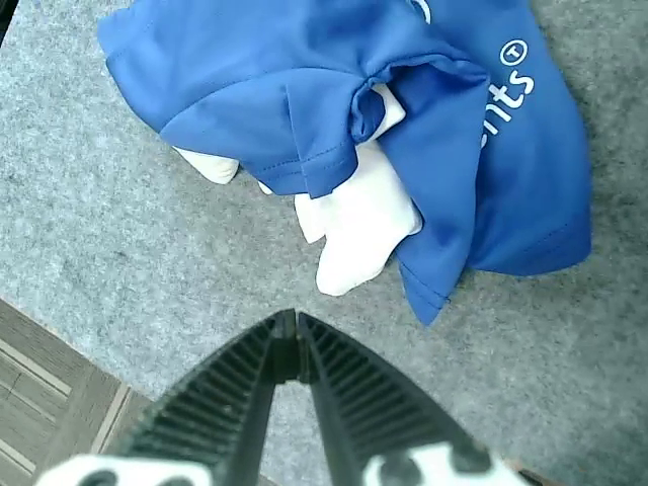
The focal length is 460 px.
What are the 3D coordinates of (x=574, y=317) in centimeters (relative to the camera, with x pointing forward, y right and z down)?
(24.6, 13.5, 3.9)

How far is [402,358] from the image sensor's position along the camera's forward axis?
0.269 metres

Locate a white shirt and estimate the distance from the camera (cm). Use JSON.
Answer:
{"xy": [359, 224], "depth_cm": 23.4}

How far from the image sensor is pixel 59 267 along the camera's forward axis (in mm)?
326

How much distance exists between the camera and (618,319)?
0.791 ft

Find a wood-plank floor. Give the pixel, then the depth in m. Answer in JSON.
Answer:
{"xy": [41, 406], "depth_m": 1.161}

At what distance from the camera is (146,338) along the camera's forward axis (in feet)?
1.015

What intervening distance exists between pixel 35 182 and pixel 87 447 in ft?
3.431

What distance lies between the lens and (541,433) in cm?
24.9

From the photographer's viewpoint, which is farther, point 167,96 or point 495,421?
point 495,421

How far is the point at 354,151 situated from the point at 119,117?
0.653ft

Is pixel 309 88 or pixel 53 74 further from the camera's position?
pixel 53 74

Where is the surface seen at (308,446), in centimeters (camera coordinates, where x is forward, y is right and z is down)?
(28.4, -0.9, 12.5)

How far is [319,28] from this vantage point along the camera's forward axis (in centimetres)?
18.8

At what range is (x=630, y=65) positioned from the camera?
237 millimetres

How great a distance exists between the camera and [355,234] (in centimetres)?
23.6

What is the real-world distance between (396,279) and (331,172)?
0.098m

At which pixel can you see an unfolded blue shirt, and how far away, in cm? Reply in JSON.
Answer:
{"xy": [305, 82], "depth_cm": 18.7}

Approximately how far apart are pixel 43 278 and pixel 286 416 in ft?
0.658
